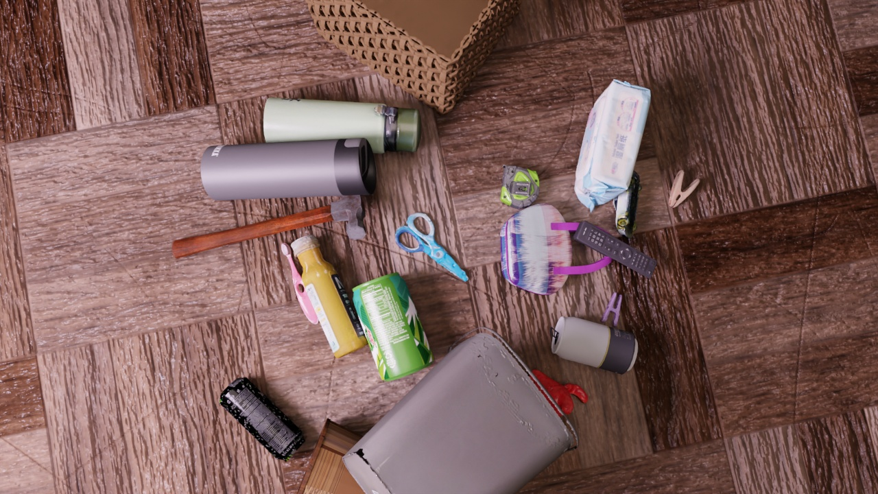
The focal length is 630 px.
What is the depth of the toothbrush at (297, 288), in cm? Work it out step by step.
Opposite edges: (281, 243), (313, 324)
Real span across the view ≈ 13.3 cm
Span in the image = √((313 − 281)² + (324 − 243)²) = 87 px
Distance from the camera = focal length × real span ÷ span in the image = 630 × 13.3 ÷ 87 = 96.3 cm
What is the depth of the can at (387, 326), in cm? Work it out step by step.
Opposite edges: (374, 279), (409, 375)
Real span across the view ≈ 15.1 cm
Span in the image = √((409 − 374)² + (375 − 279)²) = 102 px
Distance from the camera = focal length × real span ÷ span in the image = 630 × 15.1 ÷ 102 = 93.3 cm
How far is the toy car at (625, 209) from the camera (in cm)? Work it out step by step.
Opposite edges: (635, 171), (625, 237)
Real span across the view ≈ 10.2 cm
Span in the image = √((635 − 625)² + (237 − 171)²) = 67 px
Distance from the camera = focal length × real span ÷ span in the image = 630 × 10.2 ÷ 67 = 95.9 cm
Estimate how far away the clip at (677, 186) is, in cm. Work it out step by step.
Opposite edges: (684, 173), (668, 204)
Real span across the view ≈ 5.4 cm
Span in the image = √((684 − 668)² + (204 − 173)²) = 35 px
Distance from the camera = focal length × real span ÷ span in the image = 630 × 5.4 ÷ 35 = 97.2 cm
